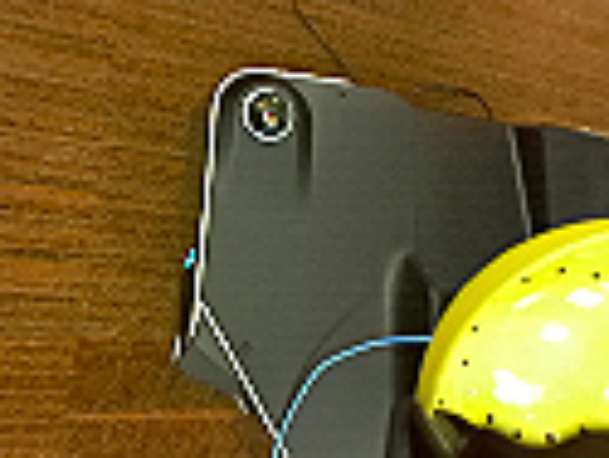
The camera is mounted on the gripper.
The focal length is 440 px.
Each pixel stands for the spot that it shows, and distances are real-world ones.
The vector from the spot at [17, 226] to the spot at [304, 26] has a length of 546 mm.
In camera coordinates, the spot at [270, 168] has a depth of 441 mm.
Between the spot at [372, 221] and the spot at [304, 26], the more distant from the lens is the spot at [304, 26].
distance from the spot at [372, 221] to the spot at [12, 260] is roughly 507 mm
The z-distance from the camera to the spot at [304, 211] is 444 mm.
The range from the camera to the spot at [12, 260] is 641 mm.
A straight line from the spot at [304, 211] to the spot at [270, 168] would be 55 mm long.
